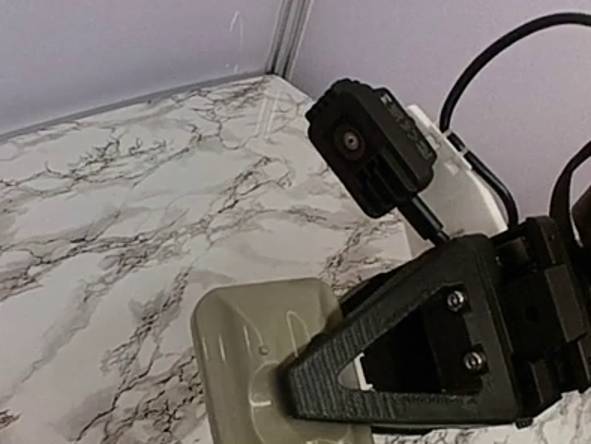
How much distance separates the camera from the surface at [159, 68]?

Somewhere near 66.9 cm.

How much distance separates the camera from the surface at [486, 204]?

Somewhere near 19.3 cm.

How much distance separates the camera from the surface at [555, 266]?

Somewhere near 15.7 cm.

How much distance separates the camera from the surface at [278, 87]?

Somewhere near 75.8 cm.

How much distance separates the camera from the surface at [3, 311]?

Somewhere near 35.4 cm.

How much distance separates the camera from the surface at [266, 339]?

Somewhere near 14.3 cm.

